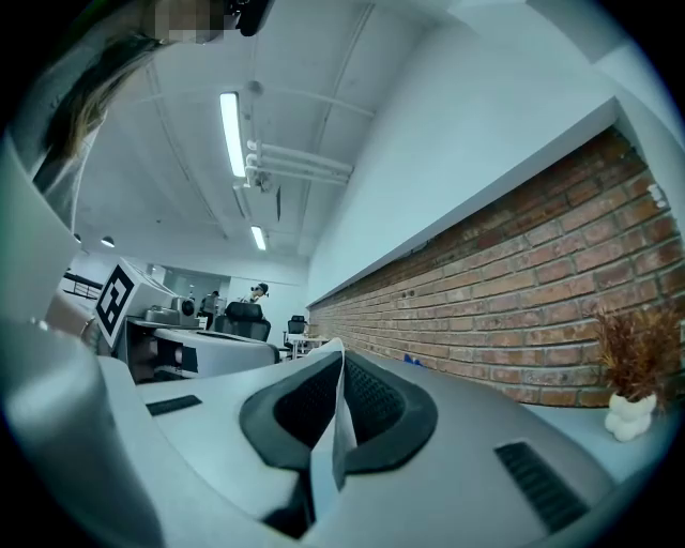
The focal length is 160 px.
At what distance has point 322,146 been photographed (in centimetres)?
176.5

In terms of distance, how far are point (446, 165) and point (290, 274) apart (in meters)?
4.760

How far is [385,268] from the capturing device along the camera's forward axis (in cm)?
114.0

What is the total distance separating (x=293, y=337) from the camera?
2480 mm

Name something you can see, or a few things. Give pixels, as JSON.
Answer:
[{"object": "tissue", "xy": [336, 430]}]

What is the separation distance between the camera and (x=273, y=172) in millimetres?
1749

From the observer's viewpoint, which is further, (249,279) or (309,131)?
(249,279)

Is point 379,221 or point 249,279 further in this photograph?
point 249,279

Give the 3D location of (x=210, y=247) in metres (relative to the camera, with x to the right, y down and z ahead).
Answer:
(-4.301, -0.803, 4.258)

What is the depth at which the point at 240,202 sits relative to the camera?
2338mm

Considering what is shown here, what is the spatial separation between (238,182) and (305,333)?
2.662 metres

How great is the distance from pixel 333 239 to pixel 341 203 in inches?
19.75

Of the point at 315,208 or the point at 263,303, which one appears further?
the point at 263,303

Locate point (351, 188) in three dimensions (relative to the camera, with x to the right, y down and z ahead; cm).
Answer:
(7.4, -97.6, 175.3)

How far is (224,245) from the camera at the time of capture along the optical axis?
14.493ft

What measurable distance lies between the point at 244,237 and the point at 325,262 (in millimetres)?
3517

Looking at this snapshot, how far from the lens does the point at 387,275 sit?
43.48 inches

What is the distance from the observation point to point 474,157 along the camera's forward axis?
0.396 metres
